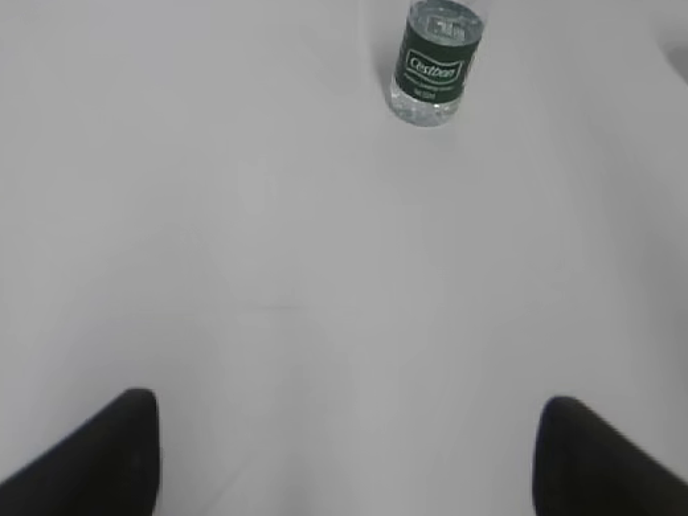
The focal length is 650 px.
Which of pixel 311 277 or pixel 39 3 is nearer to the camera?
pixel 311 277

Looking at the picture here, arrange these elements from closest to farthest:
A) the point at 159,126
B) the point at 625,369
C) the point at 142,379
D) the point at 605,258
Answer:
the point at 142,379 → the point at 625,369 → the point at 605,258 → the point at 159,126

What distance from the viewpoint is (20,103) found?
0.487 meters

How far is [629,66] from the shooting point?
0.600m

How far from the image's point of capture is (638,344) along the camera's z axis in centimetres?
40.8

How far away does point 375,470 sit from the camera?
0.342 m

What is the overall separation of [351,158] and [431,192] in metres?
0.066

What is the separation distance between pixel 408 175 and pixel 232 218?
0.135 metres

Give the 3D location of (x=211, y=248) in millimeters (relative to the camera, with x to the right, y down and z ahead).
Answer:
(-86, -6, 421)

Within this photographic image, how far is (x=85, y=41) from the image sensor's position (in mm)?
541

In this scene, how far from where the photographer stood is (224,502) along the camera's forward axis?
12.79 inches

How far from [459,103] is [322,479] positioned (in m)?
0.336

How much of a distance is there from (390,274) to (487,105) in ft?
0.671

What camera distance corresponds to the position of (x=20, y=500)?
0.081 metres

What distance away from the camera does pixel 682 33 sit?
643 mm

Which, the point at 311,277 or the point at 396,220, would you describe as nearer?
the point at 311,277

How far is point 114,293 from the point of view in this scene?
0.392 m

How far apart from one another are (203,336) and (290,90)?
0.239m

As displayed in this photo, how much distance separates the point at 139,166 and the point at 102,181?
28 millimetres

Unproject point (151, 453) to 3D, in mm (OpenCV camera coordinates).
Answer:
(-33, 34, 113)

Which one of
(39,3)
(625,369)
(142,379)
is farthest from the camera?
(39,3)

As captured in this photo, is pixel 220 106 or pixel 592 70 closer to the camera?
pixel 220 106

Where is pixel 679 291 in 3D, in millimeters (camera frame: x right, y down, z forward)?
(223, 22, 438)
